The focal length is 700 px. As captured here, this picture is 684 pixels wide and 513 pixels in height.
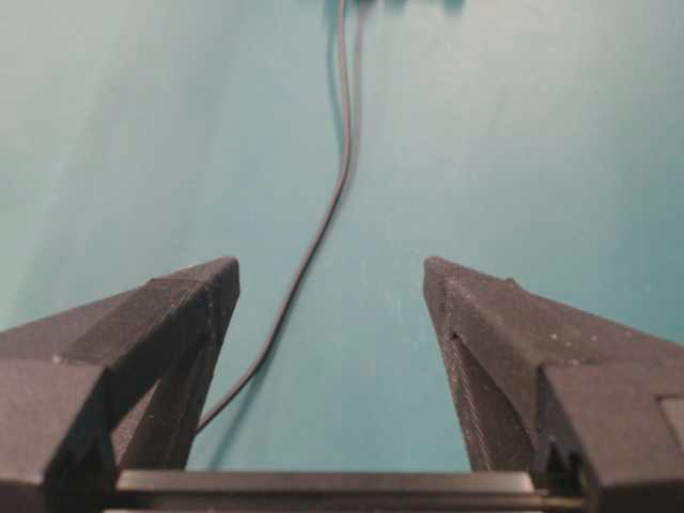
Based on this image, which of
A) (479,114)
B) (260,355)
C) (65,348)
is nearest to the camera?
(65,348)

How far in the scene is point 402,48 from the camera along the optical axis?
41.8 cm

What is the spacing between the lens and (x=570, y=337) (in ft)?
0.30

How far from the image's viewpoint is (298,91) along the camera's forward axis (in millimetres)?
399

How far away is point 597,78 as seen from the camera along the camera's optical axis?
40.8 cm

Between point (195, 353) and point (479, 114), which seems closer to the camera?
point (195, 353)

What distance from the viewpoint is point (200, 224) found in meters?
0.34

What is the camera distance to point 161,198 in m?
0.35

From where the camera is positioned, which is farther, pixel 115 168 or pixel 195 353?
pixel 115 168

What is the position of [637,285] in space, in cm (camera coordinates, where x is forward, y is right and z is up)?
(33.7, 14.5, -0.9)

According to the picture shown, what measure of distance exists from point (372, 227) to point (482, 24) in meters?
0.17

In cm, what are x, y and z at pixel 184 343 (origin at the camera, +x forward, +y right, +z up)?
(11.2, -2.5, -1.2)

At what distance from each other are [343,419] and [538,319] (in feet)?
0.65

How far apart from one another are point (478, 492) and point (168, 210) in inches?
11.51

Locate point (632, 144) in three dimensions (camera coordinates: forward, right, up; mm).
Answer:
(382, 162, 67)

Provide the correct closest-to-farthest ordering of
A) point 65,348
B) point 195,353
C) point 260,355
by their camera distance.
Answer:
1. point 65,348
2. point 195,353
3. point 260,355

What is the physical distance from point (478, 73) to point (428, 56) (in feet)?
0.10

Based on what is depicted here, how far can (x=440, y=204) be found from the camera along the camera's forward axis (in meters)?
0.36

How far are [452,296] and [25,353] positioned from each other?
0.07 metres

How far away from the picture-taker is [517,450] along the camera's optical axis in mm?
111

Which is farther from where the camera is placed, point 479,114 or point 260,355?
point 479,114

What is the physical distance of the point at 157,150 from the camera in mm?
366

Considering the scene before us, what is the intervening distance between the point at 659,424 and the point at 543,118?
347 mm
